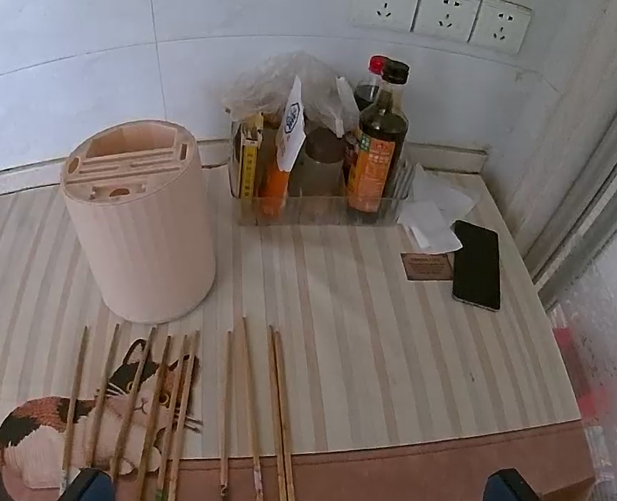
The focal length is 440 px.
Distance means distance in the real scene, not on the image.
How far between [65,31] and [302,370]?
0.566 meters

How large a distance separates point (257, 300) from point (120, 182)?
0.778 feet

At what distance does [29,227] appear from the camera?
611 mm

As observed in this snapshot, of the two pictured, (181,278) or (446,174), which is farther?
(446,174)

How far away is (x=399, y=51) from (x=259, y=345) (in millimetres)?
462

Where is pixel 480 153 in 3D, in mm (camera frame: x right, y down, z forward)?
(310, -189, 754)

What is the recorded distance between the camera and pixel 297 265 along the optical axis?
0.594 metres

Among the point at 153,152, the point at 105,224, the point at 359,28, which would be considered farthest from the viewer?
the point at 359,28

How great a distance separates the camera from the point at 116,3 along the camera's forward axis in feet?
1.588

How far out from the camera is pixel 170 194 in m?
0.398

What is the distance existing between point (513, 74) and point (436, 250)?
331mm

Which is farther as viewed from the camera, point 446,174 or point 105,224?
point 446,174

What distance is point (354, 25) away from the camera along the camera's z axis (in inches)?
22.08

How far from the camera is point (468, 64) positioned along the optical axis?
0.614 meters

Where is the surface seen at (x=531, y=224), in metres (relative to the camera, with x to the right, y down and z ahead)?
(0.387, -0.062, 0.703)

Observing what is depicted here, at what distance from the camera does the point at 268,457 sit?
0.423 meters

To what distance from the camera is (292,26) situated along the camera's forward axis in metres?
0.556

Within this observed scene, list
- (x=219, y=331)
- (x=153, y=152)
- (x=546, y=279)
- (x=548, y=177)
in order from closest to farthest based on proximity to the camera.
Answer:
(x=153, y=152), (x=219, y=331), (x=548, y=177), (x=546, y=279)

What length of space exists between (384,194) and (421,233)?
77mm

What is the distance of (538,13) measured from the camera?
0.533 metres

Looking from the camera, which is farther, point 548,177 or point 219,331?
point 548,177

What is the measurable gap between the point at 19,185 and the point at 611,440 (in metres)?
1.094

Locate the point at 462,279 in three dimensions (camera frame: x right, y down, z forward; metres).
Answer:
(0.218, 0.034, 0.600)
